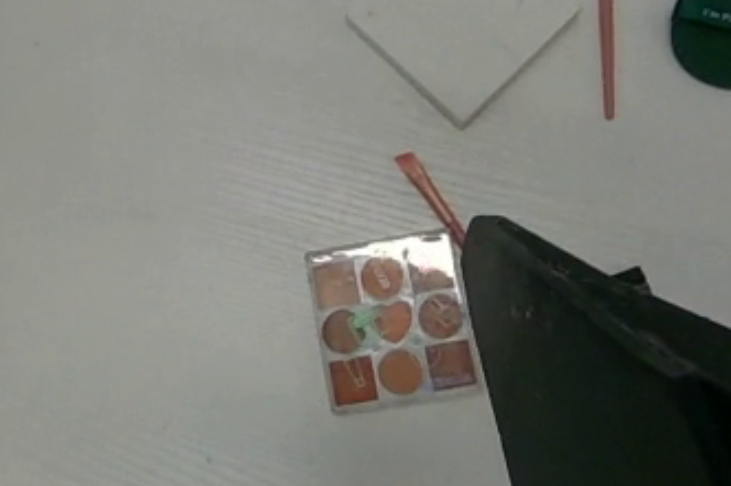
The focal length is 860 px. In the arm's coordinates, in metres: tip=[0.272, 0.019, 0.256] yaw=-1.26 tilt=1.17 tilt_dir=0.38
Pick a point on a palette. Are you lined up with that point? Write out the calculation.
Palette: at (390, 306)
Where the gripper would land, going straight down: (319, 322)
Offset right in the picture ≈ 0.032 m
Offset up in the picture ≈ 0.007 m
Picture right, in the arm's axes = (cos(yaw), sin(yaw)) = (cos(-1.26), sin(-1.26)) = (0.306, -0.952)
Picture up, in the arm's axes = (-sin(yaw), cos(yaw)) = (0.952, 0.306)
Move = offset right × picture right + offset up × picture up = 0.032 × (0.306, -0.952) + 0.007 × (0.952, 0.306) = (0.016, -0.028) m
Goal = tip + move = (0.272, 0.019) + (0.016, -0.028) = (0.288, -0.009) m
Distance to move = √(0.016² + (-0.028)²) = 0.032 m
Lined up (within 0.02 m)? 0.032 ≥ 0.02, so no
